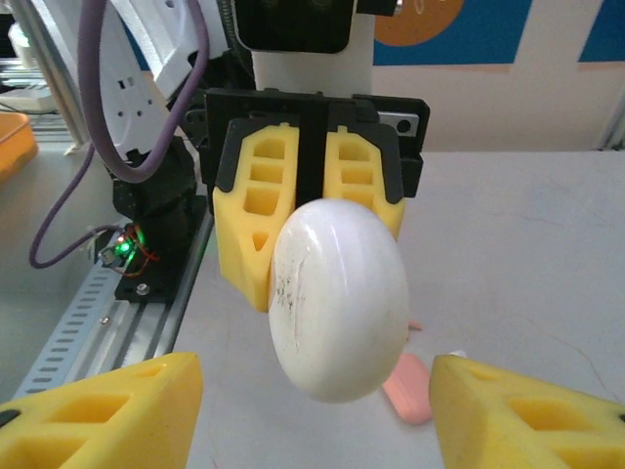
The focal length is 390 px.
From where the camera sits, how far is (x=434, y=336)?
393 mm

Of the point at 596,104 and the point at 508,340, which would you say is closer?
the point at 508,340

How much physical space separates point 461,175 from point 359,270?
0.595m

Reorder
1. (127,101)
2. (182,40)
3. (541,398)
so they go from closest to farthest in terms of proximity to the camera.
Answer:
(541,398) → (182,40) → (127,101)

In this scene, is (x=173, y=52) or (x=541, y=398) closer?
(x=541, y=398)

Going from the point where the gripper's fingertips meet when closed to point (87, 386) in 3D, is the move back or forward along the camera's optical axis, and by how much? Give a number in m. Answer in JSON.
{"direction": "back", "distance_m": 0.022}

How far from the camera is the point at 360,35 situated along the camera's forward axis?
153mm

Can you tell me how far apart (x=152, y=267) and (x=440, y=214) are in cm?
39.1

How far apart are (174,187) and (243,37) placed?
31.2cm

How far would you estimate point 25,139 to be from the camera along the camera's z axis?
654 millimetres

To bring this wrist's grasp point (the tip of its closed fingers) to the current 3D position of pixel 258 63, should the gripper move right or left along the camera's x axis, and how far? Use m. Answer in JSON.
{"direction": "left", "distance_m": 0.024}

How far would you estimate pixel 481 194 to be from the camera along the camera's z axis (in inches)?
22.83

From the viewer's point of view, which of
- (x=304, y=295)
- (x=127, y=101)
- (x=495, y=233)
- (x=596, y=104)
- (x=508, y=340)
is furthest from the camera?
(x=596, y=104)

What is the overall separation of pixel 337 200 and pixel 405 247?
414 mm

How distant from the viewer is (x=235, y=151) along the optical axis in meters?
0.132

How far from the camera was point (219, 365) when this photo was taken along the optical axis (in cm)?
37.3

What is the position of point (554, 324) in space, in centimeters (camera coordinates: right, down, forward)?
(25.6, 9.5, 40.0)

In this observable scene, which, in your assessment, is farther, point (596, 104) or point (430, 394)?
point (596, 104)

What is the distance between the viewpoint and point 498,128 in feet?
2.386

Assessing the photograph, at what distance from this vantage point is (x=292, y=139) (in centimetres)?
13.6

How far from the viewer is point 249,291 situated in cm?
11.0

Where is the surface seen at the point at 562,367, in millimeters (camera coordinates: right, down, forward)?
(242, 128, 364)

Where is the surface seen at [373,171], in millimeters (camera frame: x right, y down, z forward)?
(21, -21, 129)

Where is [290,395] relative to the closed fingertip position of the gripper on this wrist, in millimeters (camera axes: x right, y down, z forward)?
(-20, 113, 255)

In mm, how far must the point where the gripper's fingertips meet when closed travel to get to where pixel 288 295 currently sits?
20

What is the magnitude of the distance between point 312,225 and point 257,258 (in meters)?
0.022

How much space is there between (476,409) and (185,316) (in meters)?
0.393
